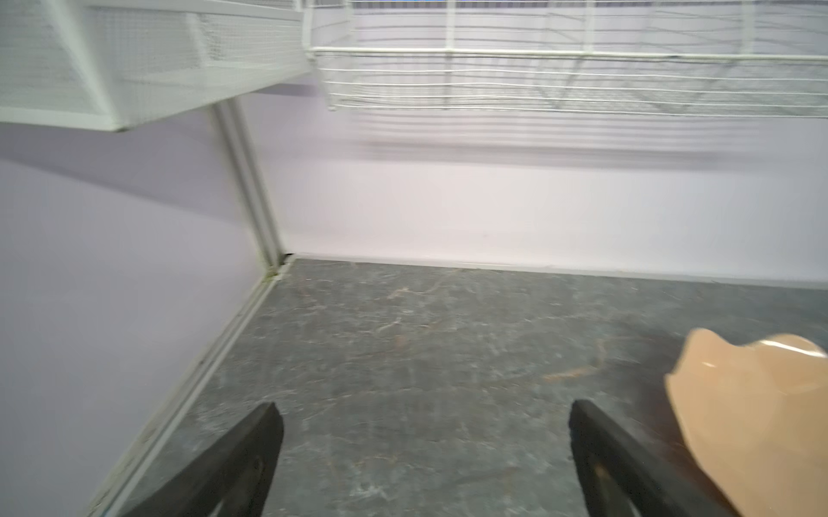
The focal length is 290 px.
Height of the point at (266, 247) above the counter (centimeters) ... 2.0
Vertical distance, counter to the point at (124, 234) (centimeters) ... 15.4
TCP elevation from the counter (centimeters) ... 22.2
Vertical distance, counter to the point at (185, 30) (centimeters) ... 32.0
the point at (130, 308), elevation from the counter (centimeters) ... 8.9
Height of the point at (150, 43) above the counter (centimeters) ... 31.5
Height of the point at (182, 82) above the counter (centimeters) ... 29.5
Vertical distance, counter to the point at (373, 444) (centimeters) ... 0.0
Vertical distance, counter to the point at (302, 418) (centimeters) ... 0.0
